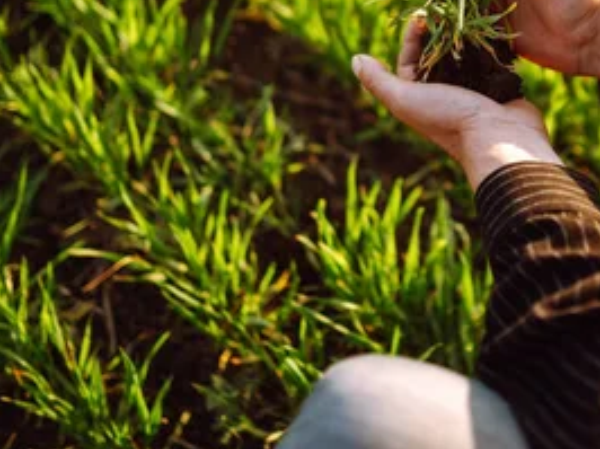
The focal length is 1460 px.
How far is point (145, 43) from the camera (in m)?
1.11
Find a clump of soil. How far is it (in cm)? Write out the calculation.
Position in the image: (481, 73)
Endpoints: (431, 68), (522, 82)
Size in the image = sqrt((522 - 431)^2 + (82 - 68)^2) = 92 px
Actual size: about 6.1 cm
Depth = focal length * actual size / size in the image = 1460 * 6.1 / 92 = 96.8 cm
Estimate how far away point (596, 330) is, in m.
0.79
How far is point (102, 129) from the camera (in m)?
1.05
